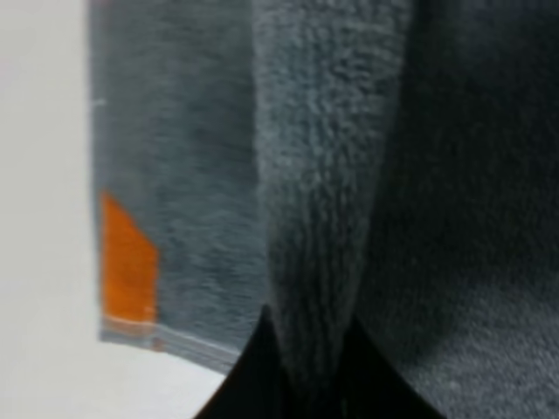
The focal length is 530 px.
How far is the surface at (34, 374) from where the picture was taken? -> ~19.0 cm.
